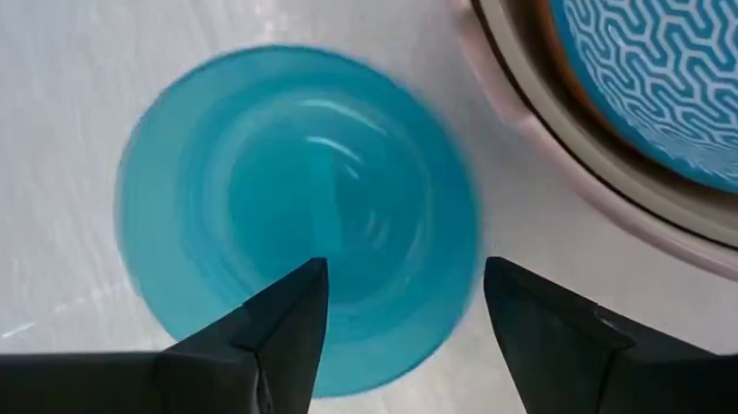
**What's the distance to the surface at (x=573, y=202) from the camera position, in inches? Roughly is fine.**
Approx. 5 inches.

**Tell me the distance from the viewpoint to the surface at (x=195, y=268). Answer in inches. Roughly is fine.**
Approx. 6 inches.

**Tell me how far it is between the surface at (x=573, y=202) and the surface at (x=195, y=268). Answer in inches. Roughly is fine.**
Approx. 6 inches.

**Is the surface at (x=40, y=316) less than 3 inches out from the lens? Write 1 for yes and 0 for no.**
0

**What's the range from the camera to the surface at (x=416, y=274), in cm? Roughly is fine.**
Approx. 14 centimetres.

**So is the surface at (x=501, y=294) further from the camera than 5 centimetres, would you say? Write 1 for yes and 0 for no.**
1

